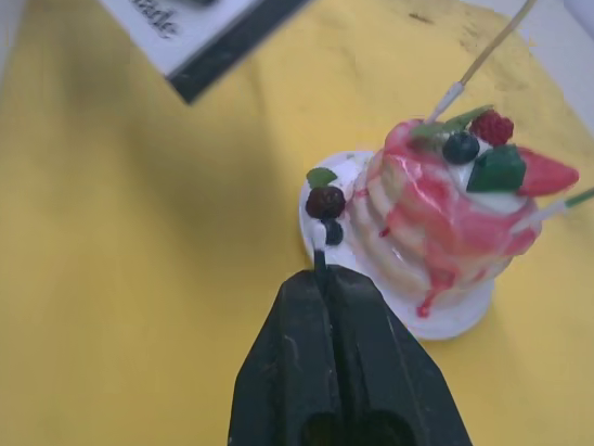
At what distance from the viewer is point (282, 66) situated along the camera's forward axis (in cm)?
30.9

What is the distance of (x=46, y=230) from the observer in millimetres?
180

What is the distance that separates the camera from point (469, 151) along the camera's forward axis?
183 millimetres

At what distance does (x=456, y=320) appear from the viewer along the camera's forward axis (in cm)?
21.2

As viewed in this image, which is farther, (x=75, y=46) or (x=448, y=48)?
(x=448, y=48)

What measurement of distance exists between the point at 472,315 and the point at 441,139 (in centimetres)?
9.3

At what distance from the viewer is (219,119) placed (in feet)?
0.840

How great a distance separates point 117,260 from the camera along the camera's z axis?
0.599 ft

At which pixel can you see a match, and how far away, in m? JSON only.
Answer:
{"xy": [319, 262], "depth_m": 0.097}

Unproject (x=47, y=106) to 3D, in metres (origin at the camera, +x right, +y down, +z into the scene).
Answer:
(-0.133, -0.062, 0.220)

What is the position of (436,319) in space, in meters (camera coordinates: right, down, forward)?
(0.069, 0.048, 0.209)

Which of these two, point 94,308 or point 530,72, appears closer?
point 94,308

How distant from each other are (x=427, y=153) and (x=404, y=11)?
0.320 metres

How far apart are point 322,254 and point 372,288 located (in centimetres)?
2.6

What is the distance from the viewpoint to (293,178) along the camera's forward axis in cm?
24.9

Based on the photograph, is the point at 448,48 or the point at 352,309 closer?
the point at 352,309

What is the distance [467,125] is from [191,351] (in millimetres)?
158

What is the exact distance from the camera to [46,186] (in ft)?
0.631
